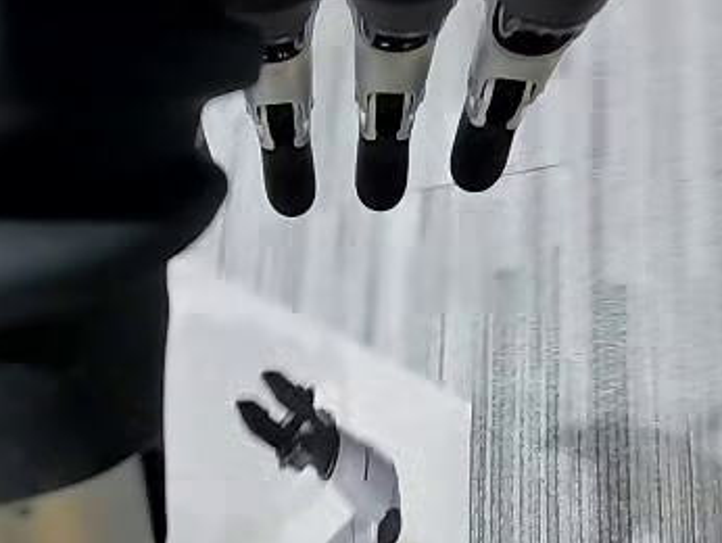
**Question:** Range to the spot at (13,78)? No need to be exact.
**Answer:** about 4 centimeters

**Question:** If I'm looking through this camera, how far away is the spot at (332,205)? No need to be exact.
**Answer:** about 76 centimeters

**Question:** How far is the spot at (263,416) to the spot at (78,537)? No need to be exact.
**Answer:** about 24 centimeters

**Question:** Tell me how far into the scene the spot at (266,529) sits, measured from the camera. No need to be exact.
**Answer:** about 30 centimeters

